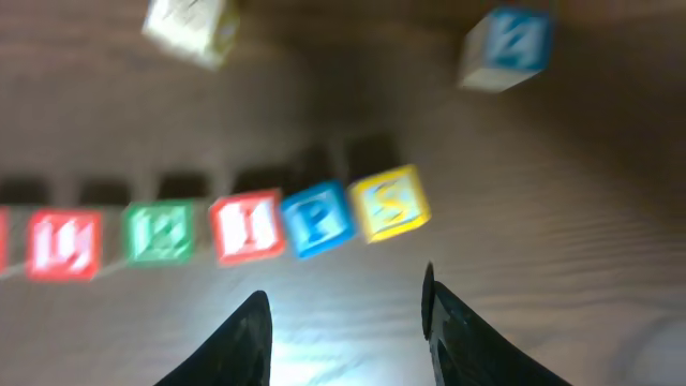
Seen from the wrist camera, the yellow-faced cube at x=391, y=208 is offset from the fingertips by 2.5 centimeters to the right.
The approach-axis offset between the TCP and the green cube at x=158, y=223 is 6.7 centimeters.
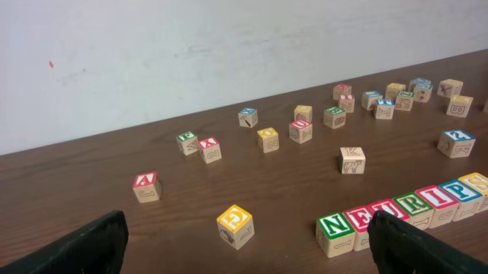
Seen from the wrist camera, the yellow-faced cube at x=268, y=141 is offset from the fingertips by 3.9 centimeters to the right.
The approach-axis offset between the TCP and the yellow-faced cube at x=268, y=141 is 30.7 centimeters.
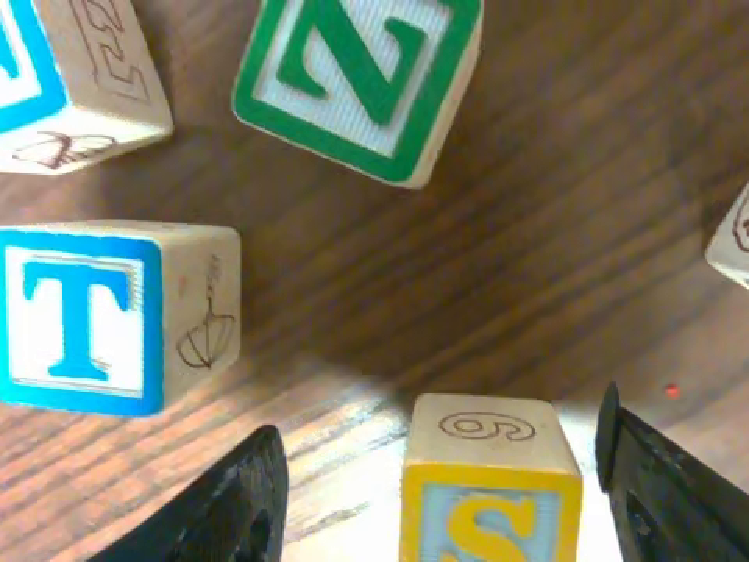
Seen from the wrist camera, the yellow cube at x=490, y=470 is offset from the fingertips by 1.0 centimeters to the right.
